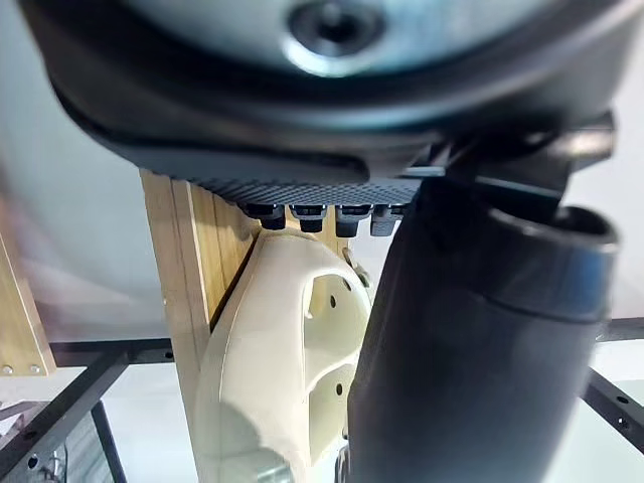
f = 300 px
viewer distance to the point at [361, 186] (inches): 2.8
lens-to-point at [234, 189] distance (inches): 3.3
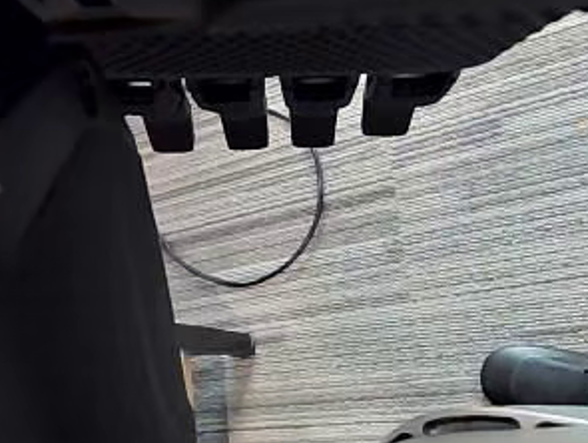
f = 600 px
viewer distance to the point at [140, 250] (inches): 2.3
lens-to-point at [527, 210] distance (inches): 23.1
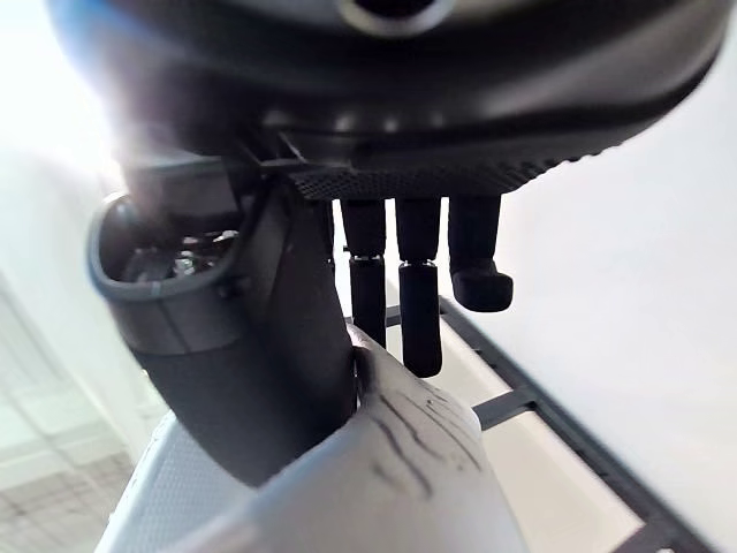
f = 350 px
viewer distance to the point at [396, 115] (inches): 1.9
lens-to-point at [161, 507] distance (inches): 2.5
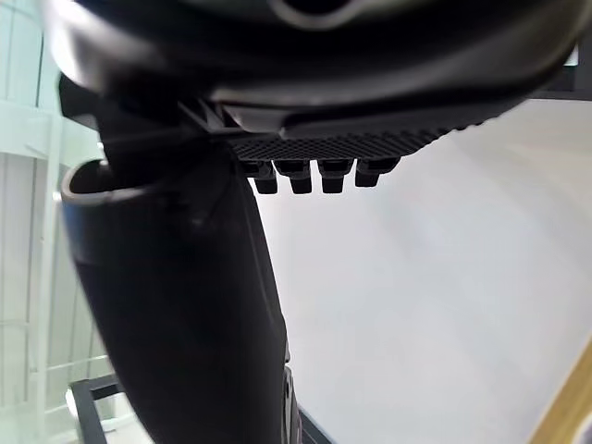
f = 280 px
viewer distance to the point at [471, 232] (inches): 11.3
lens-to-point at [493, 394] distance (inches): 10.3
